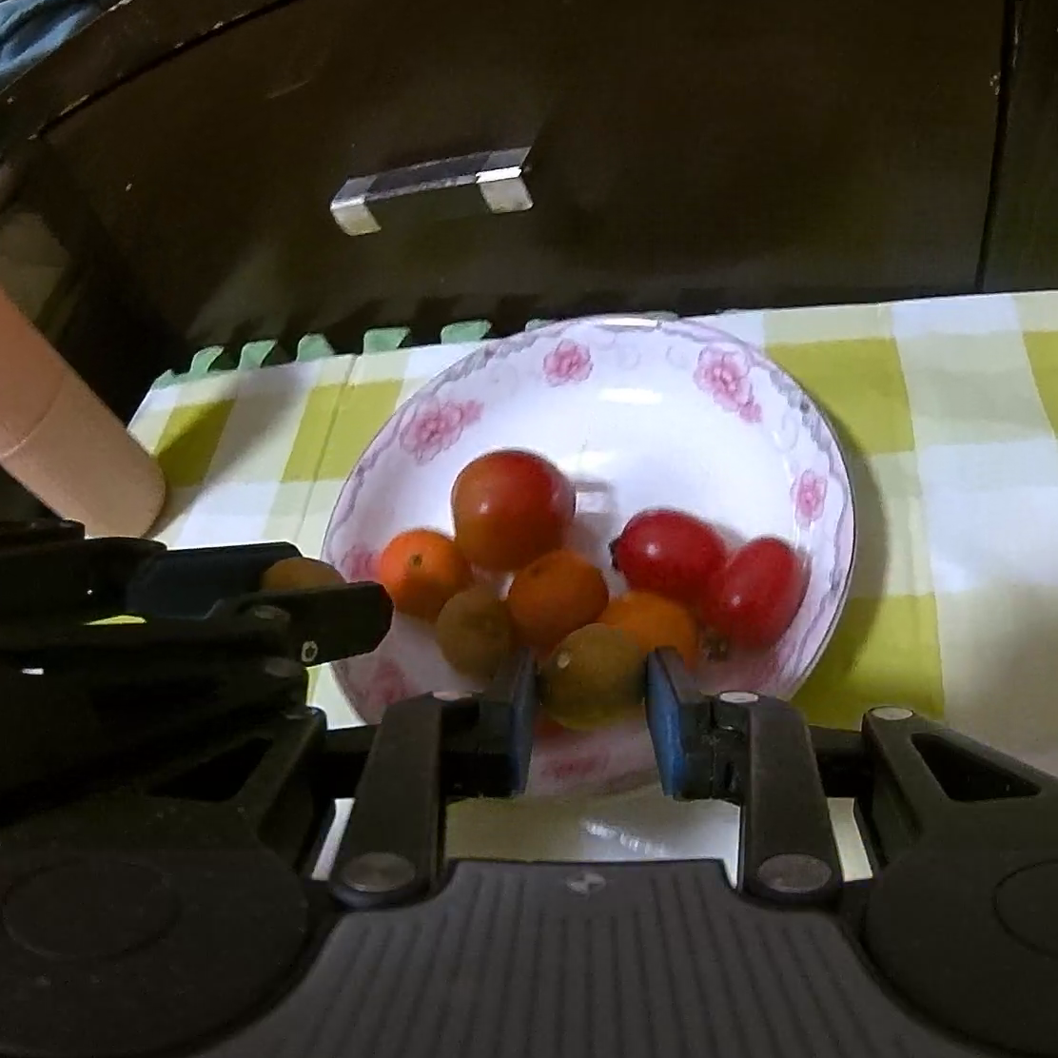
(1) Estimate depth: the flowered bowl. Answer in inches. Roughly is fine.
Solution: Its depth is about 9 inches.
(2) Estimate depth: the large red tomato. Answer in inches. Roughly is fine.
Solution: Its depth is about 9 inches.
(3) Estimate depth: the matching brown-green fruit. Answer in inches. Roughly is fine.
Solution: Its depth is about 5 inches.
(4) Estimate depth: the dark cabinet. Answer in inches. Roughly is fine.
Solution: Its depth is about 10 inches.
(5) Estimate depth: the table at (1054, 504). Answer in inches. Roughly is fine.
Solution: Its depth is about 8 inches.
